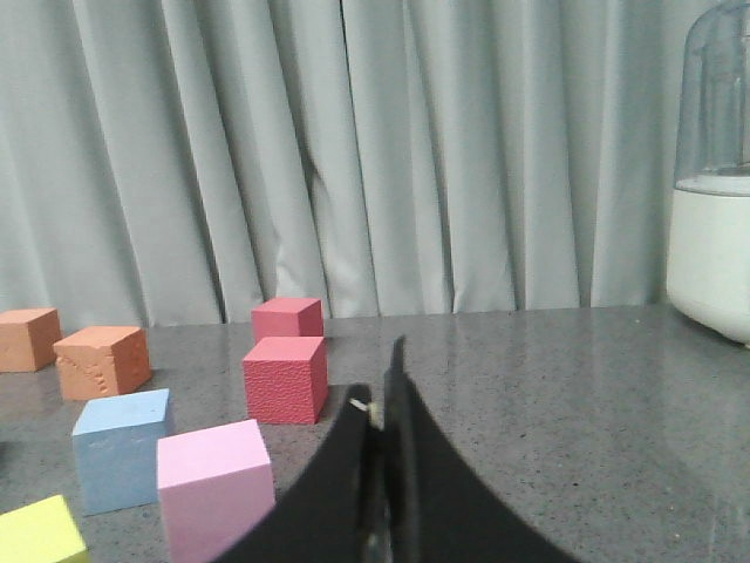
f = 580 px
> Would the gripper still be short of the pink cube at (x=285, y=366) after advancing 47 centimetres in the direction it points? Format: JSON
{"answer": false}
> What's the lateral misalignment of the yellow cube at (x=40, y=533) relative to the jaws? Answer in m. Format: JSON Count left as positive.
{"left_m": 0.166}
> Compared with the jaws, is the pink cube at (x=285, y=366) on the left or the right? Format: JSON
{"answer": "left"}
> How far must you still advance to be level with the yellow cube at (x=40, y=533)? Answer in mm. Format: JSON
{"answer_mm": 121}
